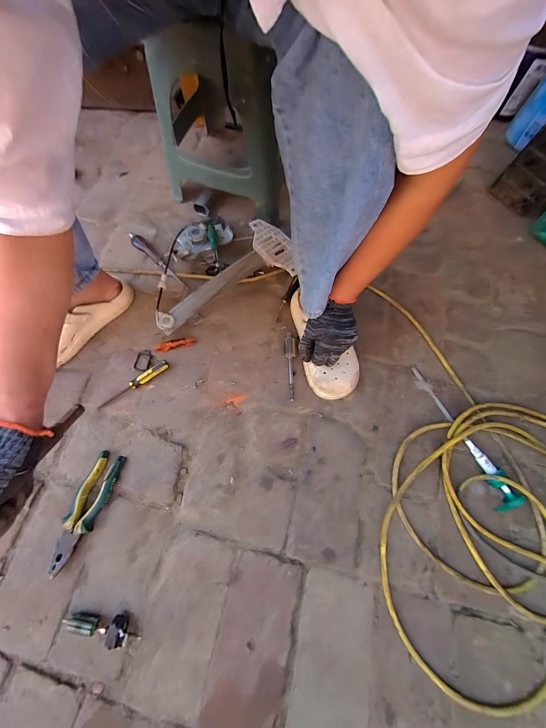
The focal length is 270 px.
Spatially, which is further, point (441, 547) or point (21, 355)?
point (441, 547)

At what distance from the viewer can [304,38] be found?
218 millimetres

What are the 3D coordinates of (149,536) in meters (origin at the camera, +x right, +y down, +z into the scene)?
(-0.211, 0.294, 0.462)

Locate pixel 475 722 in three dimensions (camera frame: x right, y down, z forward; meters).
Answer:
(0.283, 0.503, 0.380)

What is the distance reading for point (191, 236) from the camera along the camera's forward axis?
63.6cm

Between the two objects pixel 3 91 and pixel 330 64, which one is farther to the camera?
pixel 330 64

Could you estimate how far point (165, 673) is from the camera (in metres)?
0.409

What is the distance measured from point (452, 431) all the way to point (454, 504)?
0.409 ft

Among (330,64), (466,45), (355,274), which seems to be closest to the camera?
(466,45)

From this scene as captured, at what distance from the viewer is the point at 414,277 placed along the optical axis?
25.66 inches

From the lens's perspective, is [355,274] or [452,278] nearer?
[355,274]

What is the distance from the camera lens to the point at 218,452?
0.510m

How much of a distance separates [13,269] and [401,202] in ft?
1.348

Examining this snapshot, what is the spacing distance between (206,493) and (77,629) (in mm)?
254

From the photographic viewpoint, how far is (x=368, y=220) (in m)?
0.324

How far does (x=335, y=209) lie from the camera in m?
0.325

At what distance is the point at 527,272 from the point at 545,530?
58.9 centimetres

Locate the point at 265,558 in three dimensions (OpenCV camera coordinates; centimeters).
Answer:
(-1.2, 32.3, 44.9)

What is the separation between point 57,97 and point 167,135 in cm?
46.0

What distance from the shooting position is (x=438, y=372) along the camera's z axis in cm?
57.1

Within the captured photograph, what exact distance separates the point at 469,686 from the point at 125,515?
1.917 ft

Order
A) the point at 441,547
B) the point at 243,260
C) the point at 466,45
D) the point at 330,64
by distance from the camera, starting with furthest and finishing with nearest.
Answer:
1. the point at 243,260
2. the point at 441,547
3. the point at 330,64
4. the point at 466,45

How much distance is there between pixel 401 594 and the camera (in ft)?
1.426
